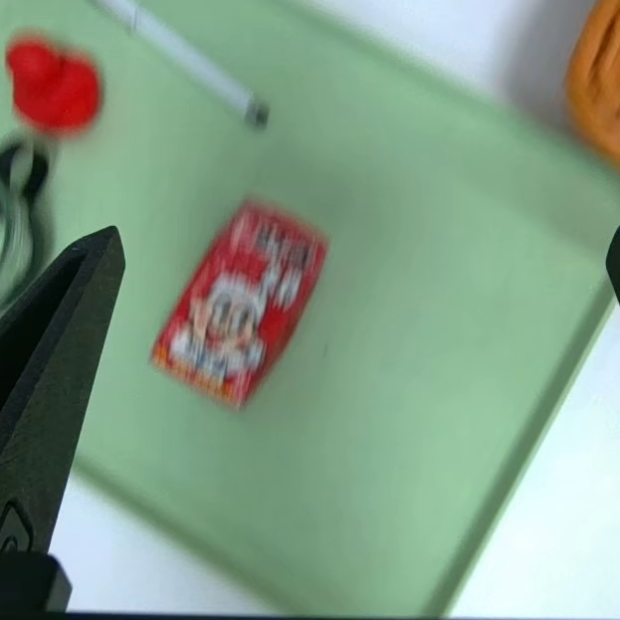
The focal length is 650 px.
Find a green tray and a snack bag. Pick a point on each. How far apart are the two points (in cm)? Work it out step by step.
Green tray: pixel (335, 488), depth ~ 30.9 cm
Snack bag: pixel (243, 302), depth ~ 29.7 cm
Difference in the image plane ~ 9.9 cm
Depth difference = 30.9 - 29.7 = 1.2 cm
Total distance = sqrt(difference in the image plane**2 + depth difference**2) = sqrt(9.9**2 + 1.2**2) = 10.0 cm
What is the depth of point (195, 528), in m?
0.307
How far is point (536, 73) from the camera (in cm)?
34.6
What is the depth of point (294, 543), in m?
0.305
